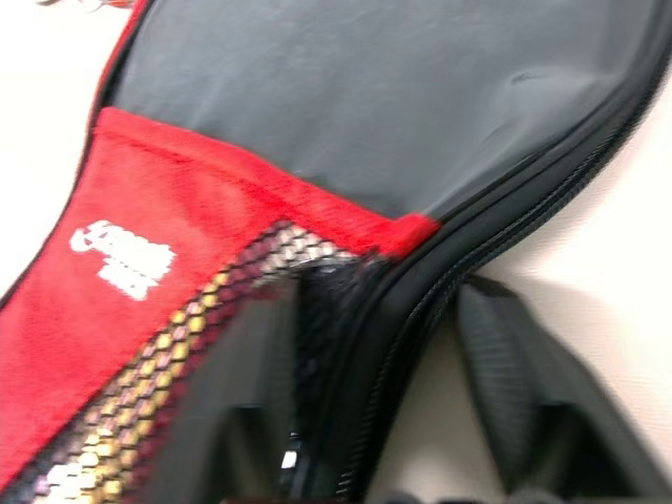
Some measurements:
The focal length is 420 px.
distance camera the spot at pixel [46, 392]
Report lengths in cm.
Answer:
10.0 cm
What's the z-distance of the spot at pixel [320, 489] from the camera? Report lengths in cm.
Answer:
8.1 cm
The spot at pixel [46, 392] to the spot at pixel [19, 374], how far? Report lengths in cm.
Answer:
1.0 cm
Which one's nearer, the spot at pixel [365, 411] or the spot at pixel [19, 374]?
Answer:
the spot at pixel [365, 411]
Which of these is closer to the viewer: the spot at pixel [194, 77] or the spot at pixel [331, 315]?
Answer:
the spot at pixel [331, 315]
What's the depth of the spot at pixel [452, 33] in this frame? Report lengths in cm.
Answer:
11.1 cm
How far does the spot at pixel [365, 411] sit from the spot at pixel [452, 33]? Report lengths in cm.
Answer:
9.9 cm
